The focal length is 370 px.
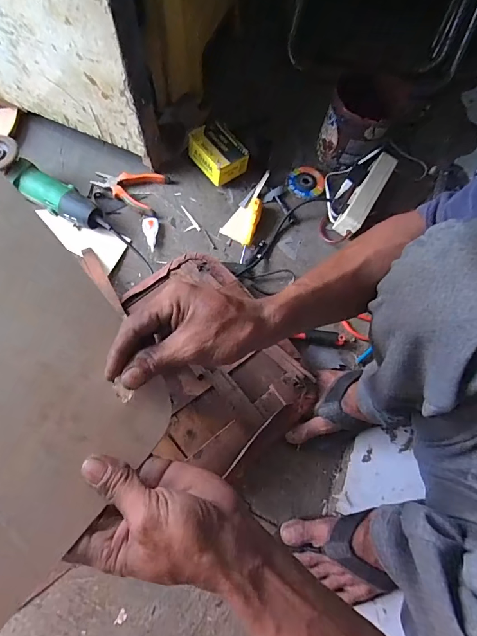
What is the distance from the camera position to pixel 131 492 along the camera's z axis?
24.9 centimetres

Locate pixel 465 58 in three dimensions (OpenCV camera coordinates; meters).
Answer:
(0.578, -0.668, 0.951)

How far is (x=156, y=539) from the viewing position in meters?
0.24

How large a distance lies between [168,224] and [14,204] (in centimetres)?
43.9

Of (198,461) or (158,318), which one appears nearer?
(158,318)

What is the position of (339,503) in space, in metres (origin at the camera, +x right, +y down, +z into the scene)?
(0.151, 0.281, 0.596)

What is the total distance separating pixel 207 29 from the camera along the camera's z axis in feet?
2.51

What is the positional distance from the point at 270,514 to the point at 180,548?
1.306 ft

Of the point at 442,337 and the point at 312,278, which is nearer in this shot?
the point at 442,337

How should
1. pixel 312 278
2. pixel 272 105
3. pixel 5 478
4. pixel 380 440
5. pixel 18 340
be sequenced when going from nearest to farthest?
pixel 5 478 < pixel 18 340 < pixel 312 278 < pixel 380 440 < pixel 272 105

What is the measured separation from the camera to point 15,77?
662 mm

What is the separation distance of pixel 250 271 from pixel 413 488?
0.45 metres

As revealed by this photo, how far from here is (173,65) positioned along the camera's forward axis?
29.55 inches

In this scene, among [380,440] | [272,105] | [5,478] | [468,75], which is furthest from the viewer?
[468,75]

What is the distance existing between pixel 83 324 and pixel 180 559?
190mm

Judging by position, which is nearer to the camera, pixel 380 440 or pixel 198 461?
pixel 198 461

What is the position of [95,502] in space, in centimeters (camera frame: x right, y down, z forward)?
(-10.1, 12.8, 26.0)

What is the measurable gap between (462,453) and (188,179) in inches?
26.85

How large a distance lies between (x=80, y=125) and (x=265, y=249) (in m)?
0.46

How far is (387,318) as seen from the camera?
30.5 centimetres

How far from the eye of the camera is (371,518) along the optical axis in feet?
1.79

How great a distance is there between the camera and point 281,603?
257 mm

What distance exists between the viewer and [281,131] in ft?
3.16
